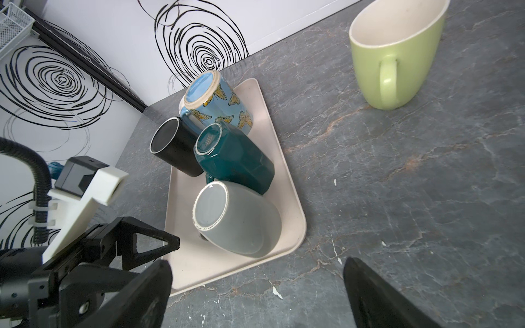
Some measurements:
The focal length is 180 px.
To shift a zoomed-in viewing window from the light green mug @ (x=396, y=29) over to the blue butterfly mug @ (x=212, y=103), would the window move left or right?
left

Taking max over x of the image's centre point and the light green mug @ (x=396, y=29), which would be picked, the centre or the object?
the object

If grasping right here misses the blue butterfly mug @ (x=212, y=103), was the gripper too far to the left or right in the camera view?
right

